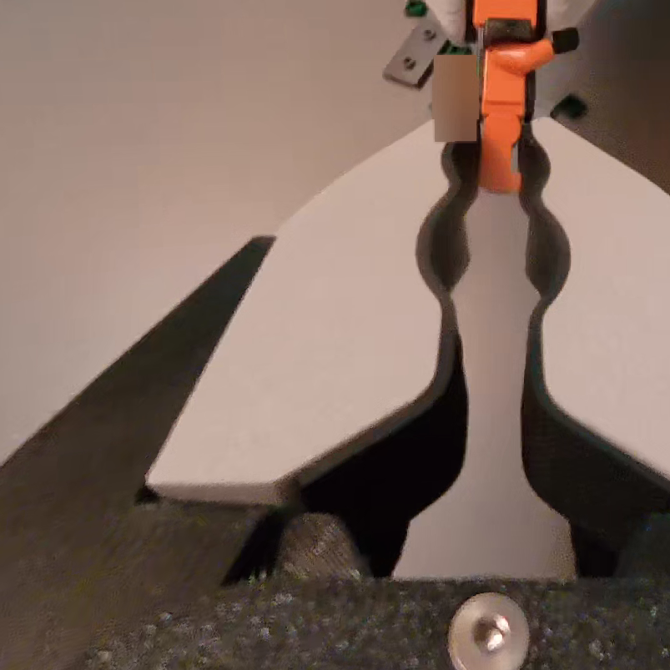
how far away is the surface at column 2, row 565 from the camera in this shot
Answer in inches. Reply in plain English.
The camera is separated from the surface at column 2, row 565 by 2.8 inches.
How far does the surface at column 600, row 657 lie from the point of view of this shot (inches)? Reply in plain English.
In camera coordinates, the surface at column 600, row 657 has a depth of 2.0 inches.
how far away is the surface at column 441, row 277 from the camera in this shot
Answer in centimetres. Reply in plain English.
Looking through the camera, the surface at column 441, row 277 is about 10.4 centimetres away.
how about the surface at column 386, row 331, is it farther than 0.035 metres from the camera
Yes.
